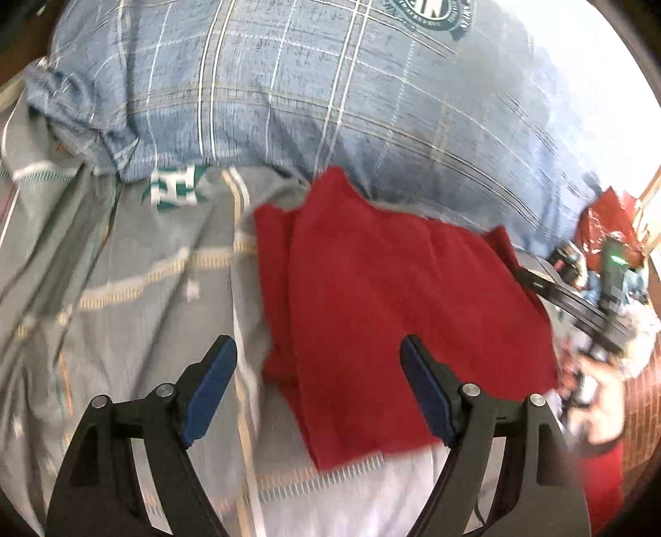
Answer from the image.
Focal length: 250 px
How distant is the spot at pixel <137, 131> from the spot at pixel <215, 161>?
A) 4.6 in B) 2.3 in
A
What's the depth of the spot at pixel <241, 351> in this frame?
A) 11.9 in B) 6.1 in C) 23.2 in D) 3.1 in
B
Could you estimate how much farther the spot at pixel <374, 153> is from the camera than the spot at pixel <204, 145>?
A) 3.1 in B) 1.8 in C) 1.0 in
B
How far does the spot at pixel <307, 153> sit from the spot at pixel <204, 145>?
A) 9.9 in B) 4.8 in
B
Estimate how far from the lens the spot at pixel <150, 254> is.
A) 7.6 in B) 4.8 in C) 3.0 in D) 12.2 in
A
distance from camera to the spot at pixel <307, 153>?
A) 5.8 in B) 1.6 in C) 3.1 in D) 11.0 in
D
